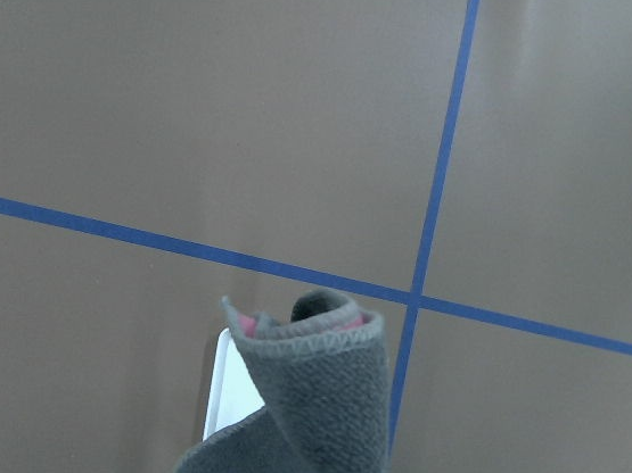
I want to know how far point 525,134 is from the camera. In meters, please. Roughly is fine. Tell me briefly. Looks like 0.46m.
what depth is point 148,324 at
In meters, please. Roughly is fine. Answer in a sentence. Point 148,324 sits about 0.36m away.
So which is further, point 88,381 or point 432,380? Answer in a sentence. Point 432,380 is the more distant one.
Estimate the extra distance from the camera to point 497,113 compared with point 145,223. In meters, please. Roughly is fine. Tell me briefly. 0.09m more distance.
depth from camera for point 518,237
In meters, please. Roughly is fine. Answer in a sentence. I'd say 0.45m.
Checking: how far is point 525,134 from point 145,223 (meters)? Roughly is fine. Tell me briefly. Estimated: 0.32m.
